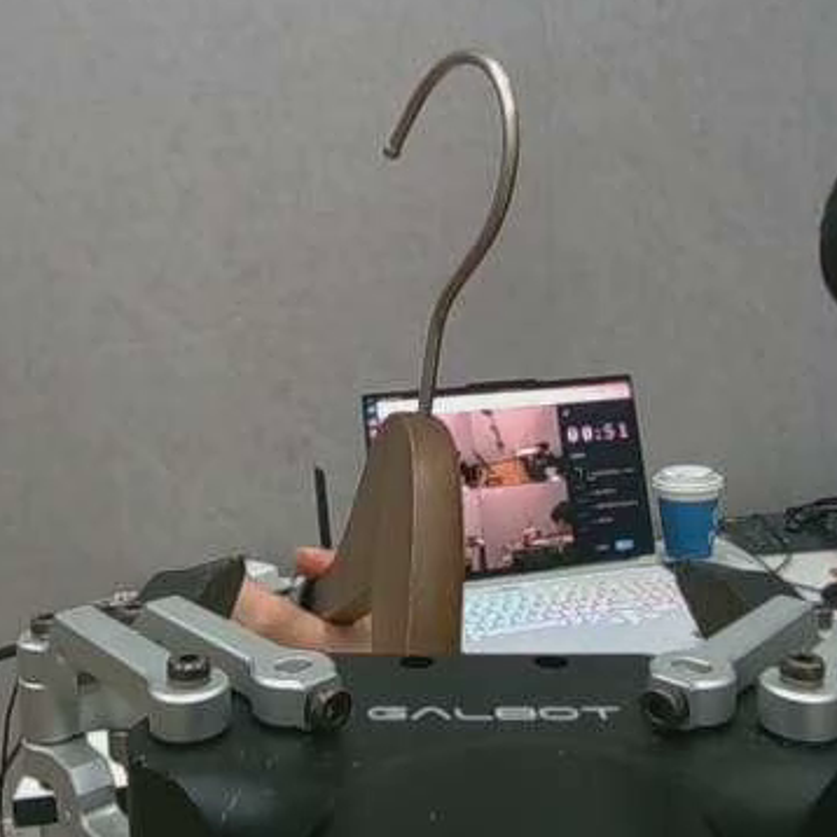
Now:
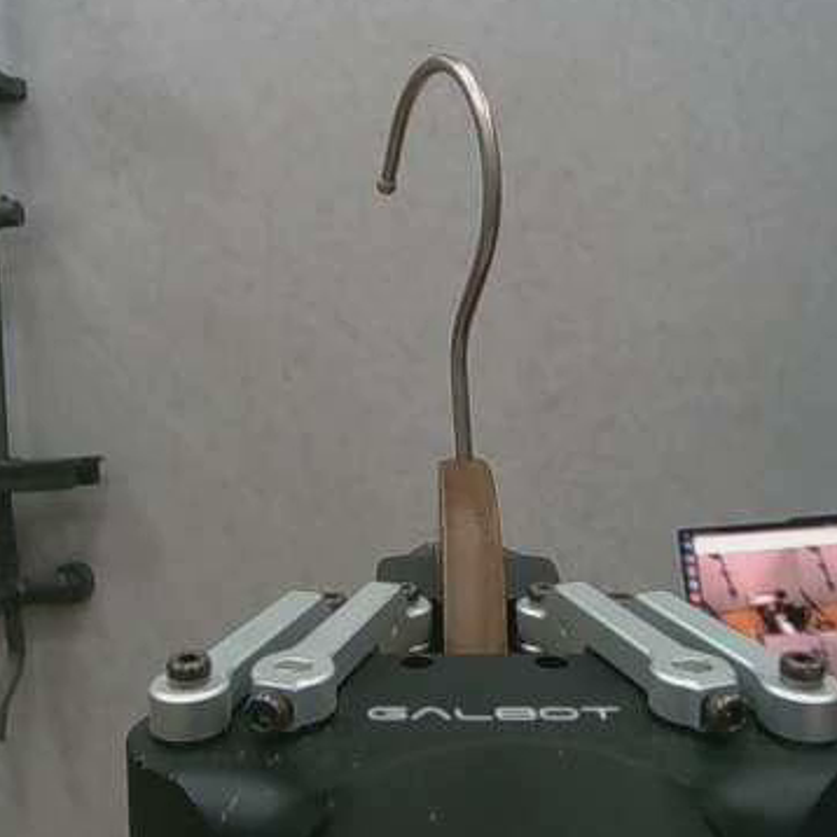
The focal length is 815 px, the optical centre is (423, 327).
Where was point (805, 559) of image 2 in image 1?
[478, 422]
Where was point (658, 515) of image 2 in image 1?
[350, 385]
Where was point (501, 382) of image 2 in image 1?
[199, 250]
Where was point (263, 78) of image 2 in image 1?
out of view
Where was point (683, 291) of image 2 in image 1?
[385, 166]
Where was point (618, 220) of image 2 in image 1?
[323, 91]
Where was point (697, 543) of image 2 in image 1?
[372, 400]
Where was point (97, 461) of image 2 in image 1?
out of view
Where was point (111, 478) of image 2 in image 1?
out of view
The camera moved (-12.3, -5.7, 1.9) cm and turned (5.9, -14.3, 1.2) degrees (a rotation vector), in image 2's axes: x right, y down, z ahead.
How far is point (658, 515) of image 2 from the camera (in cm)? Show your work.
Same point in image 1: (350, 385)
Lens distortion: small
With the camera's turn undone = (350, 385) rotated by (-5.9, 14.3, -1.2) degrees = (557, 471)
Shift in x = 557 - 658 = -101 px
Pixels from centre = 557 - 423 = 134 px
Depth = (focal length * move right - pixels from centre * move ahead) / shift = (815 * (-12.3) - 134 * 1.9) / (-101) = (-10024.5 - 254.6) / (-101) = -10279.1 / (-101) = 101.8 cm
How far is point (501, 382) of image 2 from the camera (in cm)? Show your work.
Same point in image 1: (199, 250)
Lens distortion: small
With the camera's turn undone = (199, 250) rotated by (-5.9, 14.3, -1.2) degrees = (408, 338)
Shift in x = 408 - 501 = -93 px
Pixels from centre = 408 - 423 = -15 px
Depth = (focal length * move right - pixels from centre * move ahead) / shift = (815 * (-12.3) - (-15) * 1.9) / (-93) = (-10024.5 - (-28.5)) / (-93) = -9996 / (-93) = 107.5 cm
